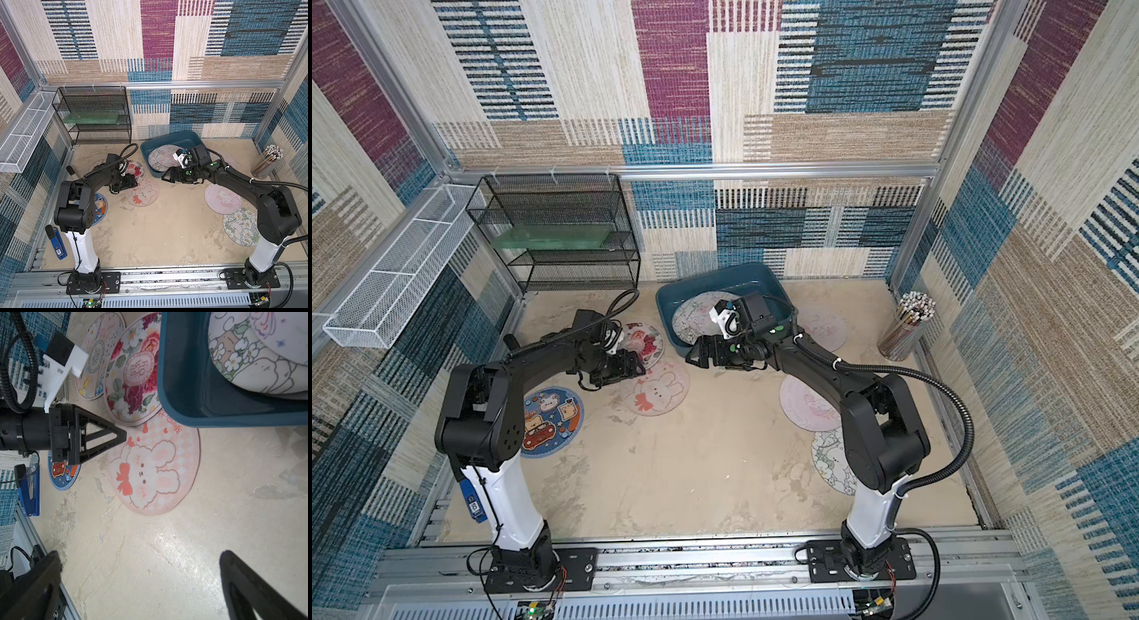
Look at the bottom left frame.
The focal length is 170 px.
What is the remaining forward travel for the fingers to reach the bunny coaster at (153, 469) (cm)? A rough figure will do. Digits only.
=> 18
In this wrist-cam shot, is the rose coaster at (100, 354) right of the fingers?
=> no
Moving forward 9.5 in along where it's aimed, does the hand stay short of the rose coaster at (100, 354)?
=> yes
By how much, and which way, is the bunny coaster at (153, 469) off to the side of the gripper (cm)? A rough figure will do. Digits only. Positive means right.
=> 2
